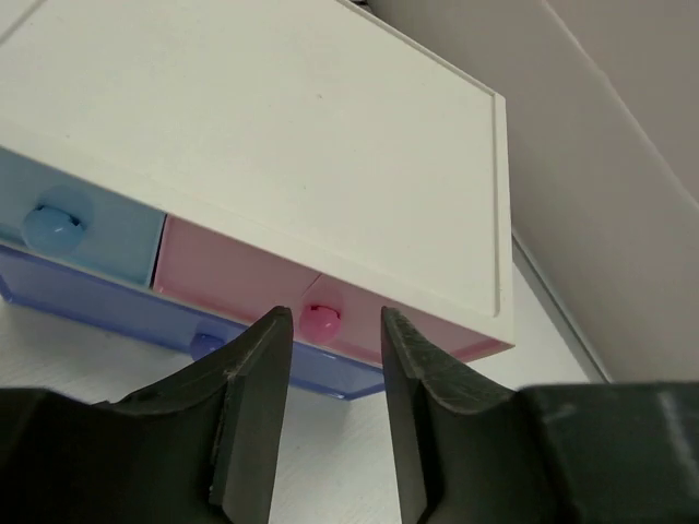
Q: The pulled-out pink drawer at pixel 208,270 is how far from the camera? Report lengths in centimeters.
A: 17.2 centimeters
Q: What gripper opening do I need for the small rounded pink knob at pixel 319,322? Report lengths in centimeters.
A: 1.8 centimeters
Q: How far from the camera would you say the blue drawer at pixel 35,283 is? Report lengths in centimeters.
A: 21.1 centimeters
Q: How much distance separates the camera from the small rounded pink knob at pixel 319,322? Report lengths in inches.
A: 7.5 inches
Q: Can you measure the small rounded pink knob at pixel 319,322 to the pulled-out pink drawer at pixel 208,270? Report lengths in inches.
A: 2.1 inches
